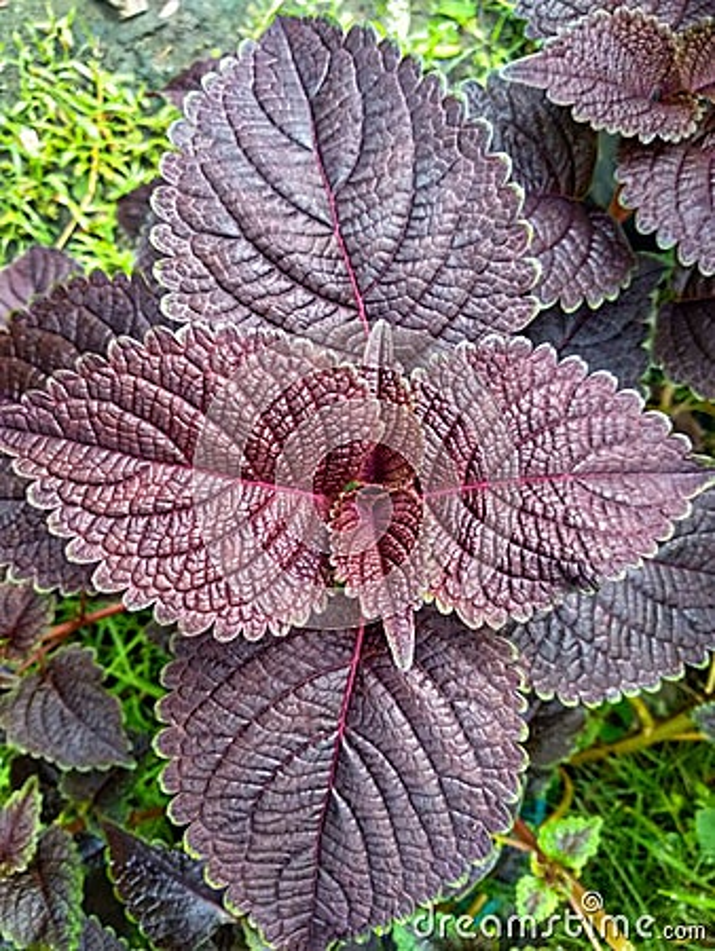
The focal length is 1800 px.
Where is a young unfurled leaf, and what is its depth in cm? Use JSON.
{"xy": [339, 197], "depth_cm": 32.8}
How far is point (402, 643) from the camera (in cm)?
31.0
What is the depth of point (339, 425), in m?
0.312
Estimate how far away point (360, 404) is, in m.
0.312
